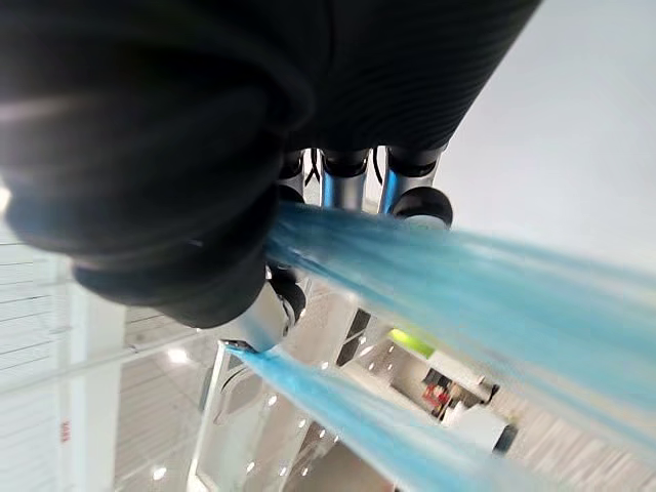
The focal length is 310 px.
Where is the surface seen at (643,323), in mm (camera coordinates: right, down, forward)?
(69, 14, 65)

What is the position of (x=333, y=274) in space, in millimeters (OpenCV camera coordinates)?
(5, 5, 100)

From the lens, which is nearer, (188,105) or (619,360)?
(188,105)

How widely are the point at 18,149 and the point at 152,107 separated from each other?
0.02 meters

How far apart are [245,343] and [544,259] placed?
0.09 metres

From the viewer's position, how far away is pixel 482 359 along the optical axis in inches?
2.87

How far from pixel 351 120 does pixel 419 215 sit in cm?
4.8

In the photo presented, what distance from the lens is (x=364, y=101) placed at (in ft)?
0.20

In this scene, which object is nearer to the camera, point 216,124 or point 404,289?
point 216,124

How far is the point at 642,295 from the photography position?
68 millimetres

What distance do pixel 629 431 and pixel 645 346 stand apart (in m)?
0.02

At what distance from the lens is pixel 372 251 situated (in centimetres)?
9.6

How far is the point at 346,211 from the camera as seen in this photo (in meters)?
0.11

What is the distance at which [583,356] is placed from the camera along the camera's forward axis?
67 millimetres

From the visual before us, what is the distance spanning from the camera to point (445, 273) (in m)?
0.08

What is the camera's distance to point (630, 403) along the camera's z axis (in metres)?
0.06

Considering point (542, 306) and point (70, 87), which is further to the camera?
point (542, 306)

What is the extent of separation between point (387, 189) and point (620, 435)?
0.09m

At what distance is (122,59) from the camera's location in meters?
0.04

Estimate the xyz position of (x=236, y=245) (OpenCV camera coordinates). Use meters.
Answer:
(-0.017, -0.003, 0.062)

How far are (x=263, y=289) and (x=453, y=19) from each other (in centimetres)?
6.8
